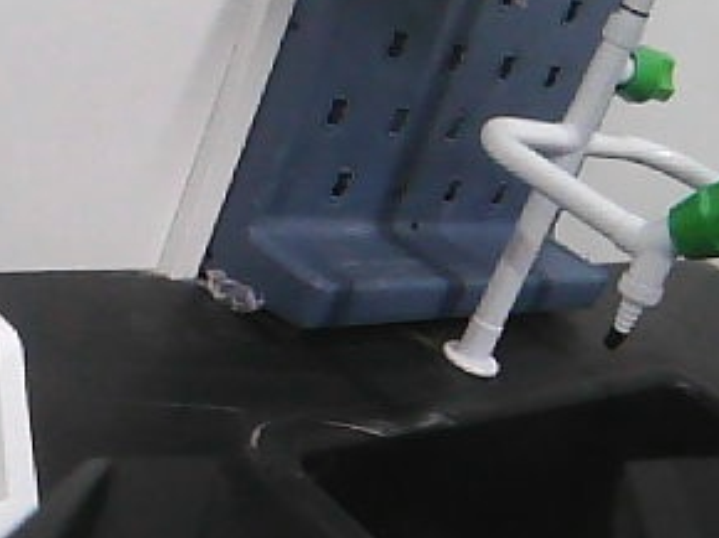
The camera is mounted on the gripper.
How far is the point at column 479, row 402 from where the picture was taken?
In camera coordinates, the point at column 479, row 402 has a depth of 0.848 meters.
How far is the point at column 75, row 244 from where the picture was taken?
In camera coordinates, the point at column 75, row 244 has a depth of 0.791 meters.
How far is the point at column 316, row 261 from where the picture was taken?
In camera coordinates, the point at column 316, row 261 has a depth of 0.832 meters.
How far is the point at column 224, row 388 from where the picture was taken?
In camera coordinates, the point at column 224, row 388 has a depth of 0.731 meters.
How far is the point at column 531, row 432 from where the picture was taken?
In camera coordinates, the point at column 531, row 432 has a depth of 0.848 meters.
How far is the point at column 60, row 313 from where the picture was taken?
In camera coordinates, the point at column 60, row 313 has a depth of 0.741 meters.
